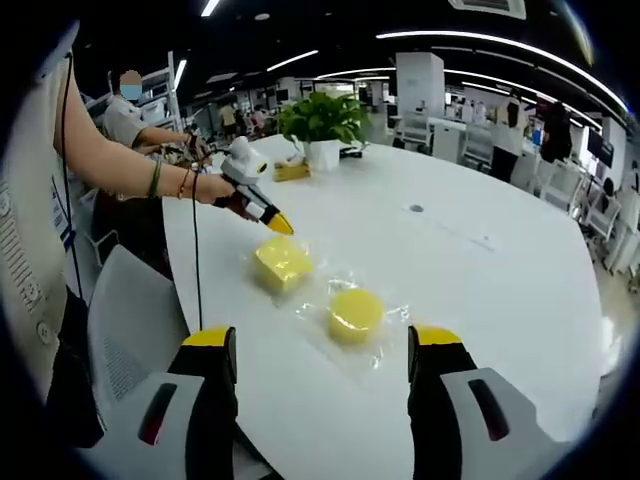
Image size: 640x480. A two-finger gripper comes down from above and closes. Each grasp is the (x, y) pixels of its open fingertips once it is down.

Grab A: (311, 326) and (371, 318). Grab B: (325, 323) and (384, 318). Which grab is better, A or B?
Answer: B

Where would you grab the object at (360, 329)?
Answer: [[325, 317], [386, 320]]

